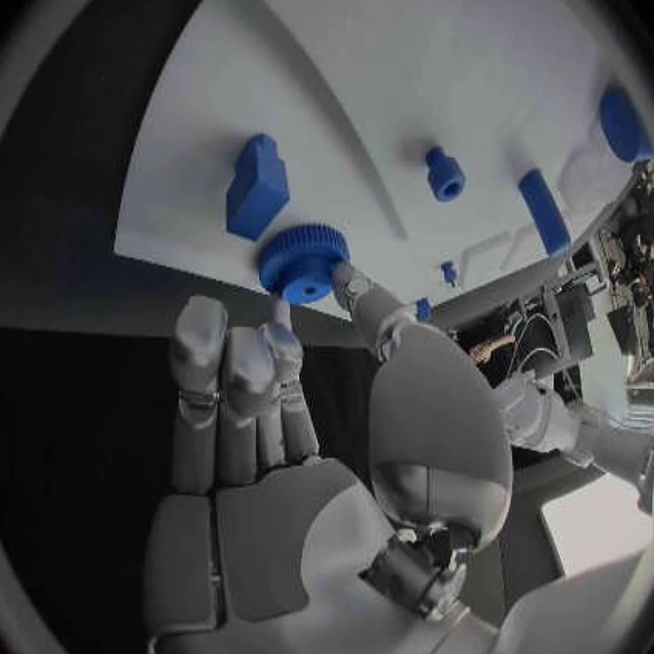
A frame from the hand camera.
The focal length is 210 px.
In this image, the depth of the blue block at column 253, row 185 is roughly 5.3 cm.
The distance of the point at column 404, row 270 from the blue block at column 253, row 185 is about 16.9 cm.
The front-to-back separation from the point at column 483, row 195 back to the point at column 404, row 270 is 9.6 cm.
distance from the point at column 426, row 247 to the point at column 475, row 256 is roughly 6.7 cm
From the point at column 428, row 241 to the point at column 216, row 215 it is 14.5 cm.
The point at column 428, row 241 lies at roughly 14.8 cm from the camera.
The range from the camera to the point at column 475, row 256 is 17.3 cm.
